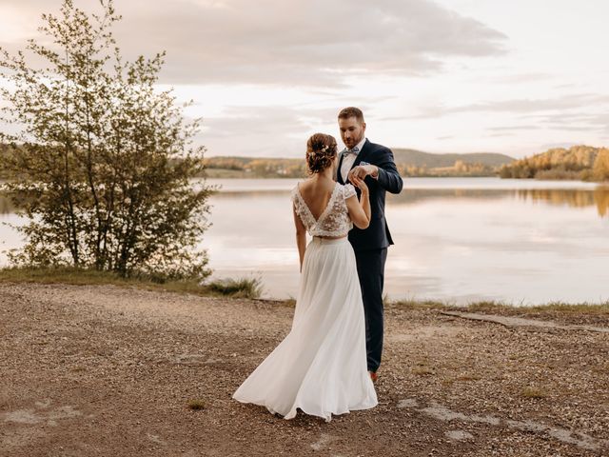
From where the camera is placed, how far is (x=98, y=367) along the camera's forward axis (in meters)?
7.04

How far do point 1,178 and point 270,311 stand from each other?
28.3ft

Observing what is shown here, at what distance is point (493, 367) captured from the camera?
7141 mm

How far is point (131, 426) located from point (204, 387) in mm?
1167

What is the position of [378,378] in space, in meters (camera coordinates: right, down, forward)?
(0.79, 1.60, 6.71)

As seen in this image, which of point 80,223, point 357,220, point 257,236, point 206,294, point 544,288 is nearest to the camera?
point 357,220

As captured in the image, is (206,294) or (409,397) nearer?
(409,397)

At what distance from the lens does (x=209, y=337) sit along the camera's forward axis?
338 inches

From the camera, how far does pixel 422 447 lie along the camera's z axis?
4.93 meters

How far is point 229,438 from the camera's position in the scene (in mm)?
5043

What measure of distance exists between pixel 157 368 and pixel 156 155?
9.16 m

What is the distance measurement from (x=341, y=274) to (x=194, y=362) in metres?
2.56

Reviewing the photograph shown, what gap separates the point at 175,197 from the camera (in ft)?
50.9

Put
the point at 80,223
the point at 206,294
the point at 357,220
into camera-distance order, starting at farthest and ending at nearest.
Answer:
the point at 80,223, the point at 206,294, the point at 357,220

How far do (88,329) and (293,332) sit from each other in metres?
4.30

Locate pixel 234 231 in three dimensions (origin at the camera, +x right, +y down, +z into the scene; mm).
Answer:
(-4129, 197, 37125)

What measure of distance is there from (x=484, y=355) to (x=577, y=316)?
3291mm

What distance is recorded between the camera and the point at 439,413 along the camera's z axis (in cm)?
565

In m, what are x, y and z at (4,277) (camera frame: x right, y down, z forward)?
(-6.39, 1.04, 13.38)

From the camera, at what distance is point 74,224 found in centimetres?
1545

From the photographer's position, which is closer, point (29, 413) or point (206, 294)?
point (29, 413)

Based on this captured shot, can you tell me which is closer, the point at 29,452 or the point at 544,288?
the point at 29,452

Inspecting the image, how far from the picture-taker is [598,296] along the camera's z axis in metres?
17.5
